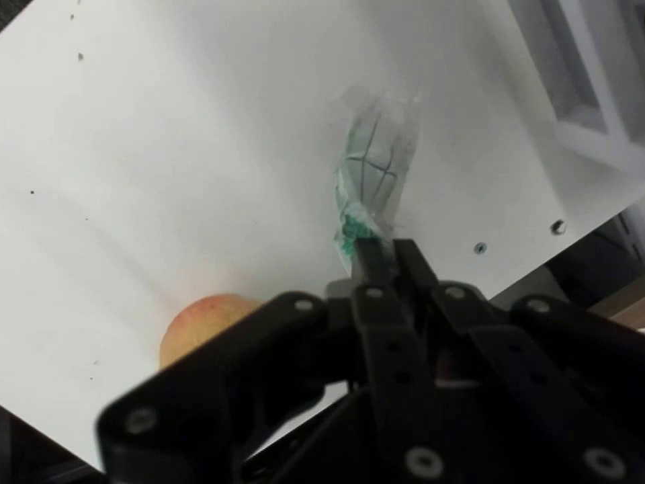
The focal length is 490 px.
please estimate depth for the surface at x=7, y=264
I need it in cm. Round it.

27 centimetres

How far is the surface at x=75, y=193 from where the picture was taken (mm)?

260 millimetres

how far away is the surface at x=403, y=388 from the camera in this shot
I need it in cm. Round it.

9 centimetres

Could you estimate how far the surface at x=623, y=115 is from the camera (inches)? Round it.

9 inches

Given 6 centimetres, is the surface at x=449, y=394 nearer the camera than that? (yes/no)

no

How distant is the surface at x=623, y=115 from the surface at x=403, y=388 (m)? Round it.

0.20 metres

